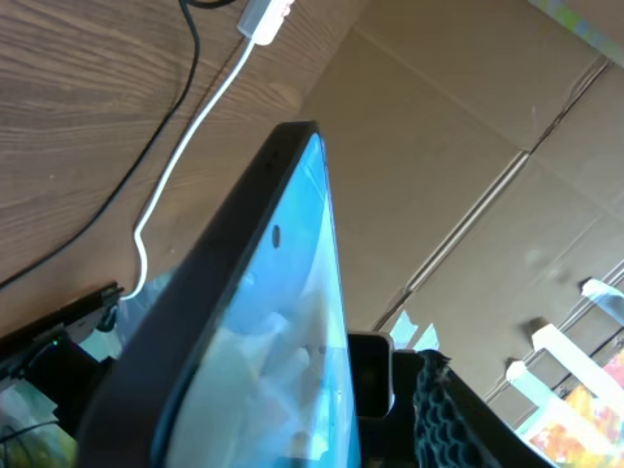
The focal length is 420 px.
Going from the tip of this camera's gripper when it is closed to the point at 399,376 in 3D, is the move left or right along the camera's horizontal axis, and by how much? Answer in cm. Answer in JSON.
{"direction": "right", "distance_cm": 4.4}

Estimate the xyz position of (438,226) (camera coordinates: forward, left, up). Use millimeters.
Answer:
(924, -279, 16)

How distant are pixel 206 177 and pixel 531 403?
0.893 meters

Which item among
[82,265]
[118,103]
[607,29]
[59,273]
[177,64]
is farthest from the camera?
[607,29]

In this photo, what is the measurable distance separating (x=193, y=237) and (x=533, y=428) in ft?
2.979

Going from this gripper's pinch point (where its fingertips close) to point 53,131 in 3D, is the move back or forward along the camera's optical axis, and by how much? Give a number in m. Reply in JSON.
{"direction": "forward", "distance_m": 0.252}

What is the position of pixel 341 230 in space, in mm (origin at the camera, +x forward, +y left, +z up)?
(982, -68, 8)

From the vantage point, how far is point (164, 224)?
681 mm

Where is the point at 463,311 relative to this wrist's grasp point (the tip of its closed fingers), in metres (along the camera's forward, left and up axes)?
(0.865, -0.346, -0.143)

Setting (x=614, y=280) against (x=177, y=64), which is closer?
(x=177, y=64)

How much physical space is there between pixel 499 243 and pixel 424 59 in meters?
0.419

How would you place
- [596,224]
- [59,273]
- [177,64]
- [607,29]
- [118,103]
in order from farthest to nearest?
[596,224], [607,29], [59,273], [177,64], [118,103]

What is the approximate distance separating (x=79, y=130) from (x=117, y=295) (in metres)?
0.344

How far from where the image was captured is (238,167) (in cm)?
82.3

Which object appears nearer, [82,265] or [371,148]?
[82,265]

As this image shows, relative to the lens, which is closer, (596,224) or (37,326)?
(37,326)

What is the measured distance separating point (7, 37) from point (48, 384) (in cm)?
38.5

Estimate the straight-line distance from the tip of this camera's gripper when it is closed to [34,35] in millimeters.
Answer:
306

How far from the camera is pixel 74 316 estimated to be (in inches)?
22.04

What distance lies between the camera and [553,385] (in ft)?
3.129

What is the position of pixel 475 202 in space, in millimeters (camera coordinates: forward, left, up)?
(893, -348, 68)

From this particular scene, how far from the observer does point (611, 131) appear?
0.802 metres

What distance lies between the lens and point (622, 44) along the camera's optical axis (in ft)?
2.523

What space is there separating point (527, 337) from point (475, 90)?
555 mm

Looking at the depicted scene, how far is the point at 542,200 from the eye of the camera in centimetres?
86.1

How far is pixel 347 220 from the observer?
0.971 m

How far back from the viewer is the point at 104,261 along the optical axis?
1.914ft
